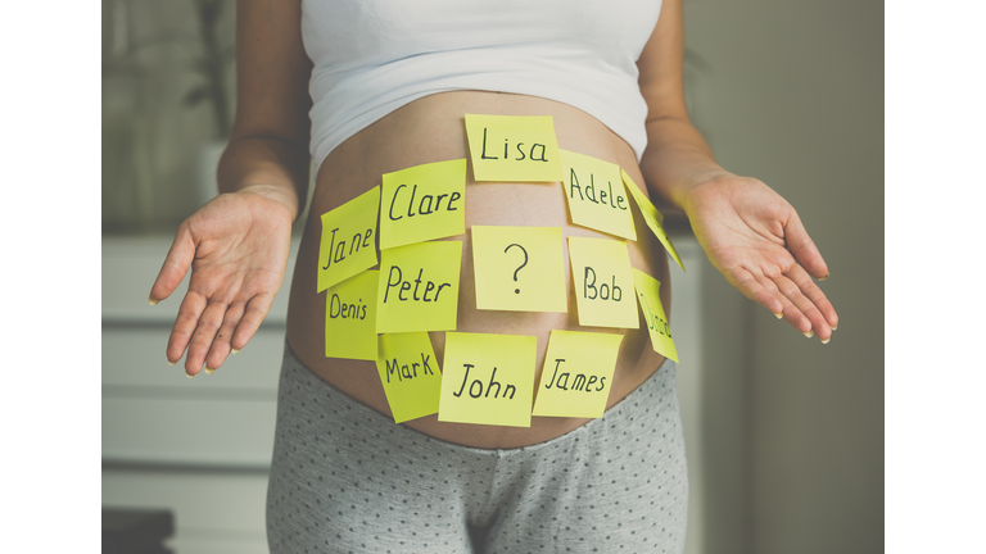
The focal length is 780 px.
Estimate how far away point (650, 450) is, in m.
0.672
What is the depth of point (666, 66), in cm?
83.4
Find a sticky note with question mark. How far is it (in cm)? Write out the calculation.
Position in the image: (519, 268)
Edge pixels: (473, 244), (566, 296)
Span in pixels = √((566 - 473)² + (296 - 244)²) = 107 px
Physical span ≈ 8.5 cm
Depth = focal length × physical span / span in pixels = 780 × 8.5 / 107 = 62.0 cm
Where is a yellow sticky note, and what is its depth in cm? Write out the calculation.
Position in the image: (348, 239)
Edge pixels: (320, 291), (376, 186)
Span in pixels = √((376 - 320)² + (291 - 186)²) = 119 px
Physical span ≈ 10.0 cm
Depth = focal length × physical span / span in pixels = 780 × 10.0 / 119 = 65.5 cm
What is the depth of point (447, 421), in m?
0.611
